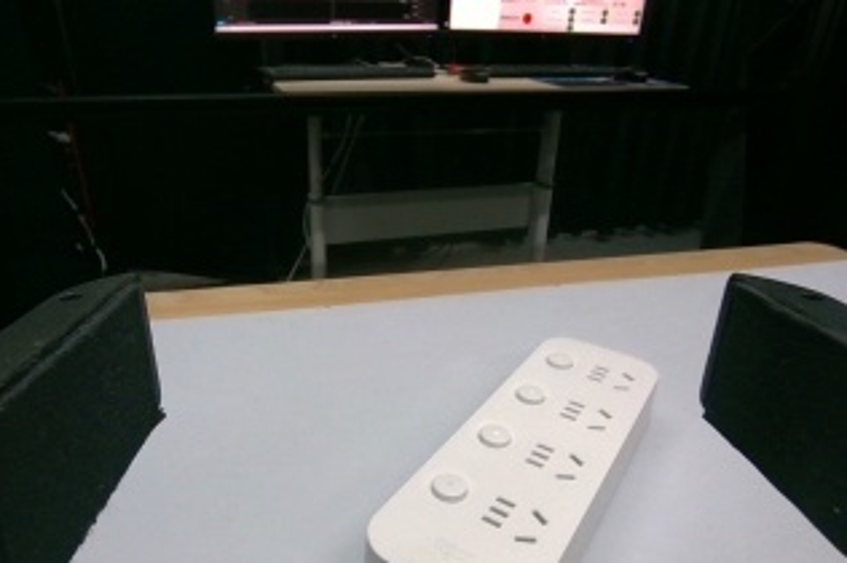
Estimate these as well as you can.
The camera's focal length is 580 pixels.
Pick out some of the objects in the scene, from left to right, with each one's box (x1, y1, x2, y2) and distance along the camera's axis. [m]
black keyboard: [260, 64, 434, 83]; 1.492 m
white desk: [273, 72, 683, 279]; 2.062 m
black keyboard: [474, 64, 633, 78]; 1.617 m

